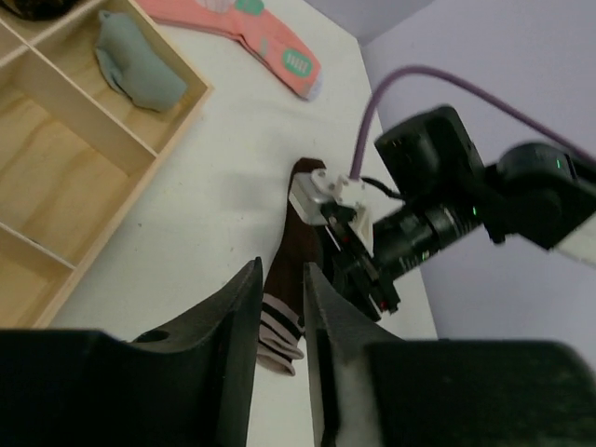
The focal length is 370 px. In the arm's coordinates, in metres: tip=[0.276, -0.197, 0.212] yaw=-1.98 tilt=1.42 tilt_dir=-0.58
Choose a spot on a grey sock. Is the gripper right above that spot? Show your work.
Grey sock: pixel (133, 70)
Going straight down, the gripper lands at: (83, 326)
Gap right in the image: about -0.030 m, after correcting for the viewing angle (in raw pixels, the point is right of the landing spot)
Gap up in the image: about 0.210 m
Image right, in the arm's axes = (cos(yaw), sin(yaw)) = (cos(-1.98), sin(-1.98)) = (-0.398, -0.917)
Image up, in the arm's axes = (-sin(yaw), cos(yaw)) = (0.917, -0.398)
Move = gap right * image right + gap up * image up = -0.030 * (-0.398, -0.917) + 0.210 * (0.917, -0.398) = (0.205, -0.056) m
Target = tip + move = (0.276, -0.197) + (0.205, -0.056) = (0.481, -0.253) m
Length of the move = sqrt(0.205^2 + (-0.056)^2) = 0.213 m
Lined up (within 0.02 m)? 0.213 >= 0.02, so no
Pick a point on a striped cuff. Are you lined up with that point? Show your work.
Striped cuff: pixel (280, 330)
Going straight down, the gripper lands at: (83, 326)
Gap right in the image: about 0.200 m
Gap up in the image: about 0.027 m
Image right, in the arm's axes = (cos(yaw), sin(yaw)) = (cos(-1.98), sin(-1.98)) = (-0.398, -0.917)
Image up, in the arm's axes = (-sin(yaw), cos(yaw)) = (0.917, -0.398)
Move = gap right * image right + gap up * image up = 0.200 * (-0.398, -0.917) + 0.027 * (0.917, -0.398) = (-0.055, -0.194) m
Target = tip + move = (0.276, -0.197) + (-0.055, -0.194) = (0.221, -0.391) m
Length of the move = sqrt((-0.055)^2 + (-0.194)^2) = 0.202 m
Lined up (within 0.02 m)? 0.202 >= 0.02, so no
